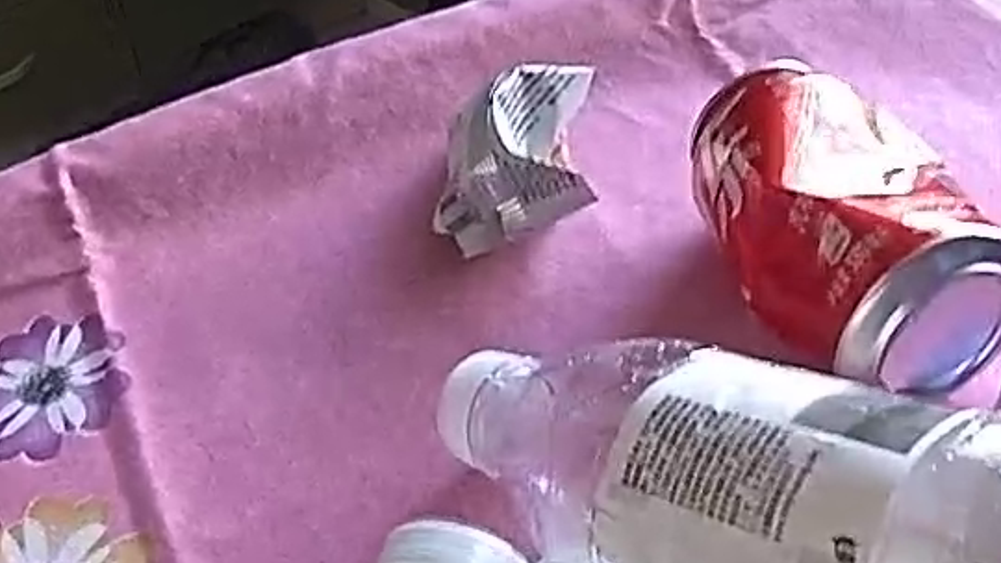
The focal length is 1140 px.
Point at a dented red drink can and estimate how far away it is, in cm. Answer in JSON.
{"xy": [835, 212], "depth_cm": 29.5}
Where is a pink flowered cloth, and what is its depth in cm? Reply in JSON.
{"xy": [125, 395], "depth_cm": 34.0}
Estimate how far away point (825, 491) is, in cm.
20.0
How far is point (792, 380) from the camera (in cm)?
22.8
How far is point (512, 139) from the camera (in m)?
0.37
